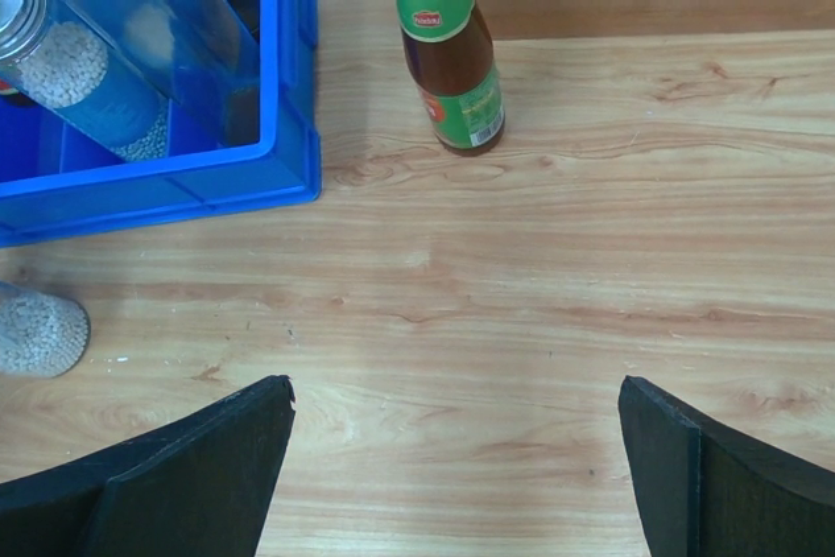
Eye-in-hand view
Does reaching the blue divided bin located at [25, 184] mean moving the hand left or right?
left
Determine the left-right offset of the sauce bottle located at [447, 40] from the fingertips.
left: 0.4 inches
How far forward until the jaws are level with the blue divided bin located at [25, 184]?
~8.8 inches
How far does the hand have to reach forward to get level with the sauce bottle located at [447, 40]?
~8.8 inches
